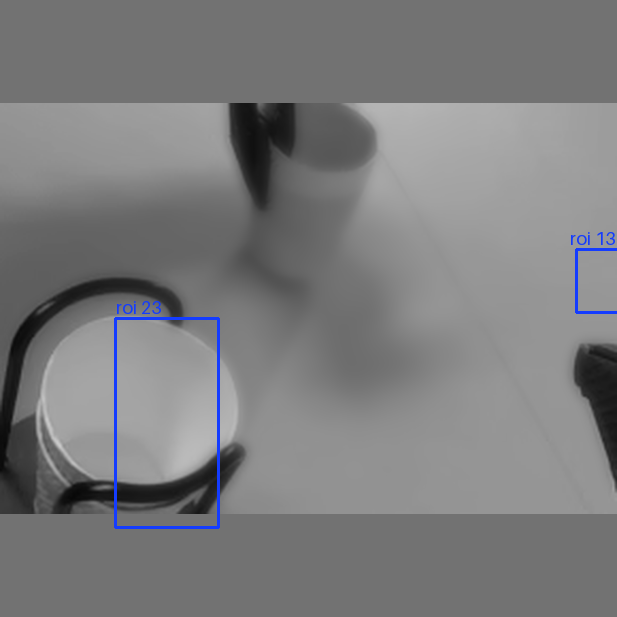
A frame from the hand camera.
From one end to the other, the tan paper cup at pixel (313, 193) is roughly 10 centimetres.
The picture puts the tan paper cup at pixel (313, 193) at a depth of 44 centimetres.
